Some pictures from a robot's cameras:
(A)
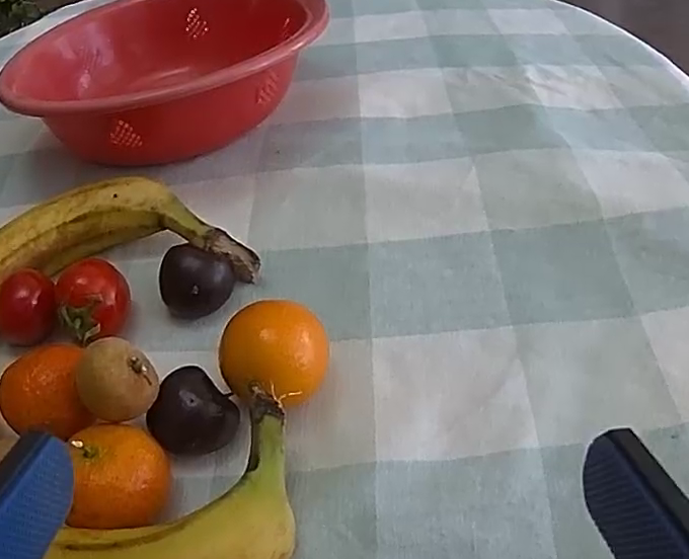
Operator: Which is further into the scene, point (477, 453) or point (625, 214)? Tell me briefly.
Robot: I'd go with point (625, 214).
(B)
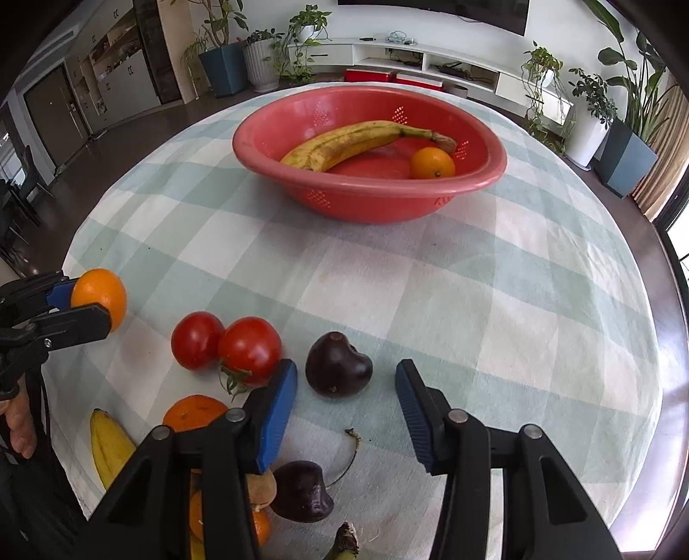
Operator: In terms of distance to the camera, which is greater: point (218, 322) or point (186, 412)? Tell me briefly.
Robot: Point (218, 322) is farther.
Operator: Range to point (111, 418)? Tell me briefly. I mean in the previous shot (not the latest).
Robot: About 18.0 cm.
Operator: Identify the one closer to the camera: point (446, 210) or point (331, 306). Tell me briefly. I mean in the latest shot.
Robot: Point (331, 306).
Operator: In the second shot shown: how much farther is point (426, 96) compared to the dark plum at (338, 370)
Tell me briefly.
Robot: Point (426, 96) sits 8.0 cm further back.
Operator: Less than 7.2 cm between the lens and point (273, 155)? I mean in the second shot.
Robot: No.
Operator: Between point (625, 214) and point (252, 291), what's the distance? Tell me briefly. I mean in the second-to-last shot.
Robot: It's about 16.8 cm.
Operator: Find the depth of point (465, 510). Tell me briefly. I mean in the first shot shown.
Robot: The depth is 17.5 cm.
